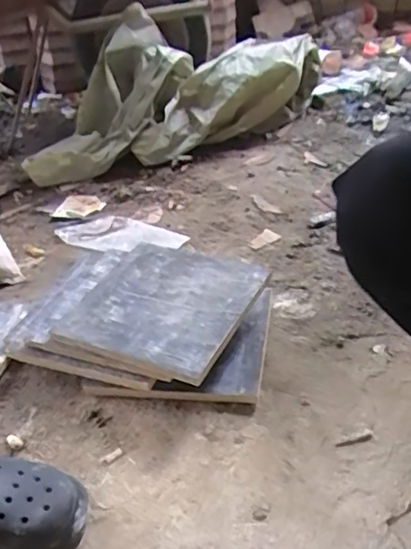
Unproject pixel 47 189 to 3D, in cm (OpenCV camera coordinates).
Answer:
(-38.5, -20.5, 135.7)

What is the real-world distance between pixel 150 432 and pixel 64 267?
1.468 feet

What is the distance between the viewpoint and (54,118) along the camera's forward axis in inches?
68.03

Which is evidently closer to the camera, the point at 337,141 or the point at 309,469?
the point at 309,469

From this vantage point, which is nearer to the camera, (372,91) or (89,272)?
(89,272)

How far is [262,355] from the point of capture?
800mm

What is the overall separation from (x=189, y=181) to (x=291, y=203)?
264mm

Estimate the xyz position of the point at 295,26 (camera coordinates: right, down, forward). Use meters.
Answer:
(0.314, -0.857, 1.969)

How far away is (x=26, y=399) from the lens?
81.0 centimetres

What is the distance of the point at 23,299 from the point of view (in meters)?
0.992

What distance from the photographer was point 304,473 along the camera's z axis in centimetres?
66.6

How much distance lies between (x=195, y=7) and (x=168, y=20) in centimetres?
7.8

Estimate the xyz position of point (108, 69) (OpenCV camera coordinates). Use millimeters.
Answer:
(-245, -517, 1428)

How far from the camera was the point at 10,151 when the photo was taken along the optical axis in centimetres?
156.2

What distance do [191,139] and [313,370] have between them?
30.41 inches

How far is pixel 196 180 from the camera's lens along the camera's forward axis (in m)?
1.322

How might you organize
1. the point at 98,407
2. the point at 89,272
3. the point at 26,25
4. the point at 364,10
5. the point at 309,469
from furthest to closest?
1. the point at 364,10
2. the point at 26,25
3. the point at 89,272
4. the point at 98,407
5. the point at 309,469

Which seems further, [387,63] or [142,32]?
[387,63]

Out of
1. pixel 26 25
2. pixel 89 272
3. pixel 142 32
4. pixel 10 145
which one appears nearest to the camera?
pixel 89 272

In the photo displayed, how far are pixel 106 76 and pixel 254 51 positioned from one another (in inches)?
14.90

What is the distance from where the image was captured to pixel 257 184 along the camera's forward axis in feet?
4.205

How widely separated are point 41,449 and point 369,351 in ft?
1.614

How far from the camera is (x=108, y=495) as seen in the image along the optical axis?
0.667m
